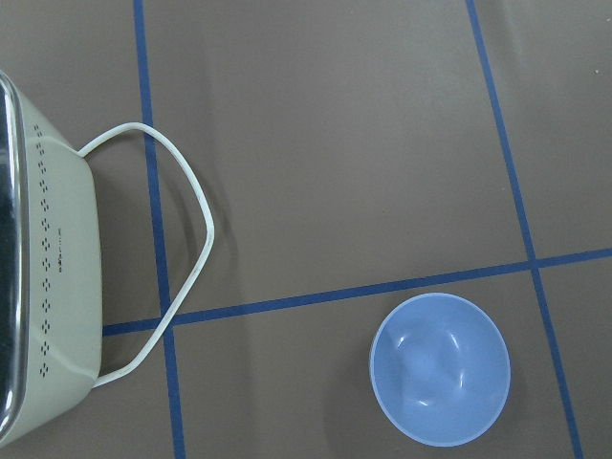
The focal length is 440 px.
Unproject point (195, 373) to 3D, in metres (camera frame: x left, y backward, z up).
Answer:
(0.107, -0.431, -0.138)

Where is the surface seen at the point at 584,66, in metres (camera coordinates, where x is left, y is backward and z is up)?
(-0.352, -0.558, 0.209)

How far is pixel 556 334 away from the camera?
1.611 feet

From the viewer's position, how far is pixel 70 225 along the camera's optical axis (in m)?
0.353

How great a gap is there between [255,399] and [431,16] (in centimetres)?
48.3

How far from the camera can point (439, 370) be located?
46.0cm

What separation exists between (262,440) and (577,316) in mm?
369

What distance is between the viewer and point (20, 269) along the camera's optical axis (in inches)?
10.47

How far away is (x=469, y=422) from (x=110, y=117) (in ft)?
1.552

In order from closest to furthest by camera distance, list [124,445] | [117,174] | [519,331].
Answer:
[124,445] → [117,174] → [519,331]

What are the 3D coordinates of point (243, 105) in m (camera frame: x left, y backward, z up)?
(0.069, -0.486, 0.138)

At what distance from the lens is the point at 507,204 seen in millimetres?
509

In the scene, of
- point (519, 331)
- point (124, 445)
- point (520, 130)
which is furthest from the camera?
point (520, 130)

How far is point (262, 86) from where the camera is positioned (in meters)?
0.493

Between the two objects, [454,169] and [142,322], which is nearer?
[142,322]

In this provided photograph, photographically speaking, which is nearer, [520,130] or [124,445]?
[124,445]

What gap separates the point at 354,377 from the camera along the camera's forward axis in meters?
0.454

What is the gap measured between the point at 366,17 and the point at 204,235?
0.321 metres

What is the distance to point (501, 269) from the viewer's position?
0.496 metres

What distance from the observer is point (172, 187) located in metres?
0.460

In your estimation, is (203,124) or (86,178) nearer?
(86,178)

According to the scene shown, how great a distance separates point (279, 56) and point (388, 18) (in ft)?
0.472

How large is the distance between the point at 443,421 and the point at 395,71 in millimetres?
384
